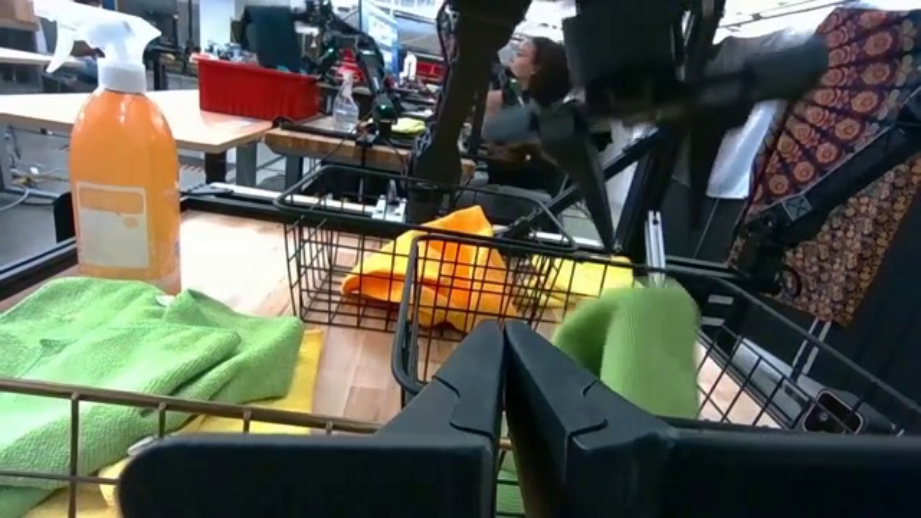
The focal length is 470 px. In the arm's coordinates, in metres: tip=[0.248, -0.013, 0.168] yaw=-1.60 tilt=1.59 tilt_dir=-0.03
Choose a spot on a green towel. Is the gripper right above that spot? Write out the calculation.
Green towel: at (97, 333)
Going straight down, the gripper lands: below the image
Offset right in the image ≈ -0.256 m
Offset up in the image ≈ 0.200 m
Image right, in the arm's axes = (cos(yaw), sin(yaw)) = (cos(-1.60), sin(-1.60)) = (-0.029, -1.000)
Image up, in the arm's axes = (-sin(yaw), cos(yaw)) = (1.000, -0.029)
Move = offset right · image right + offset up · image up = -0.256 · (-0.029, -1.000) + 0.200 · (1.000, -0.029) = (0.207, 0.250) m
Target = tip + move = (0.248, -0.013) + (0.207, 0.250) = (0.455, 0.237) m
Distance to move = √(0.207² + 0.250²) = 0.325 m
Lined up (within 0.02 m)? 0.325 ≥ 0.02, so no
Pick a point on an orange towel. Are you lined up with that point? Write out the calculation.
Orange towel: at (462, 272)
Going straight down, the gripper lands: below the image
Offset right in the image ≈ 0.005 m
Offset up in the image ≈ 0.375 m
Image right, in the arm's axes = (cos(yaw), sin(yaw)) = (cos(-1.60), sin(-1.60)) = (-0.029, -1.000)
Image up, in the arm's axes = (-sin(yaw), cos(yaw)) = (1.000, -0.029)
Move = offset right · image right + offset up · image up = 0.005 · (-0.029, -1.000) + 0.375 · (1.000, -0.029) = (0.375, -0.016) m
Target = tip + move = (0.248, -0.013) + (0.375, -0.016) = (0.623, -0.029) m
Distance to move = √(0.375² + (-0.016)²) = 0.375 m
Lined up (within 0.02 m)? 0.375 ≥ 0.02, so no
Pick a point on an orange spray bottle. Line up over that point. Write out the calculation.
Orange spray bottle: at (123, 143)
Going straight down, the gripper lands: below the image
Offset right in the image ≈ -0.301 m
Offset up in the image ≈ 0.305 m
Image right, in the arm's axes = (cos(yaw), sin(yaw)) = (cos(-1.60), sin(-1.60)) = (-0.029, -1.000)
Image up, in the arm's axes = (-sin(yaw), cos(yaw)) = (1.000, -0.029)
Move = offset right · image right + offset up · image up = -0.301 · (-0.029, -1.000) + 0.305 · (1.000, -0.029) = (0.314, 0.292) m
Target = tip + move = (0.248, -0.013) + (0.314, 0.292) = (0.562, 0.279) m
Distance to move = √(0.314² + 0.292²) = 0.429 m
Lined up already (within 0.02 m)? 0.429 ≥ 0.02, so no
